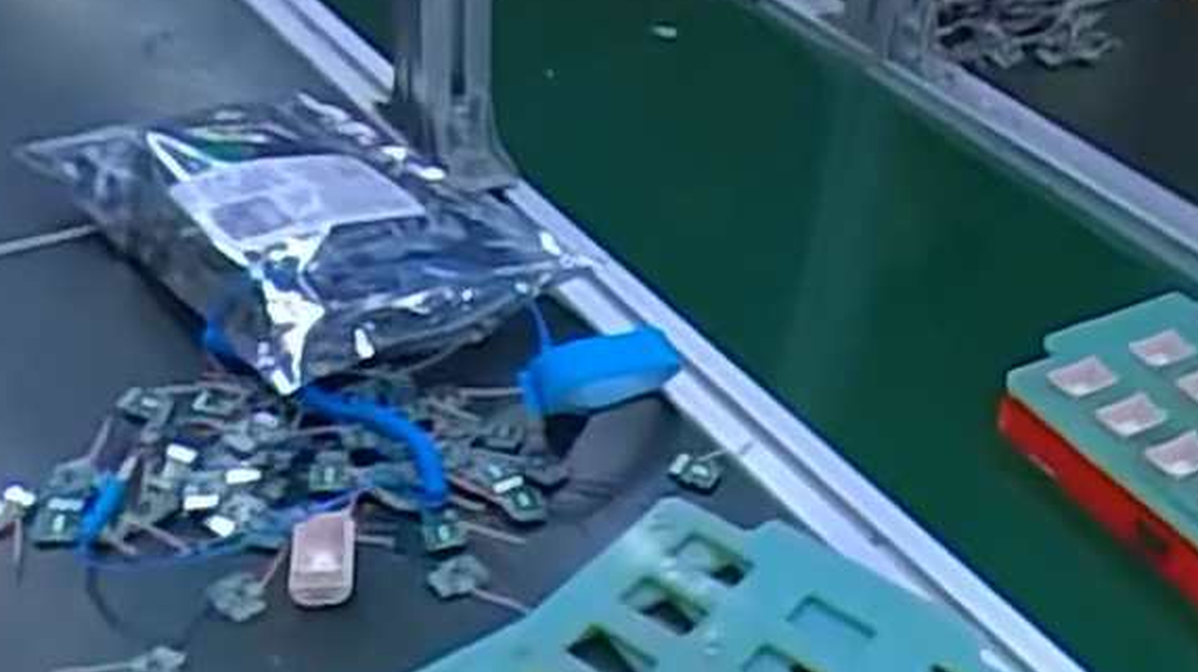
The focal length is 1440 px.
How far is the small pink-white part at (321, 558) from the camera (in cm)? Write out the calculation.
Edge pixels: (321, 512), (321, 608)
Real size ≈ 3.6 cm
Size in the image = 608 - 512 = 96 px
Depth = focal length × real size / size in the image = 1440 × 3.6 / 96 = 54.0 cm
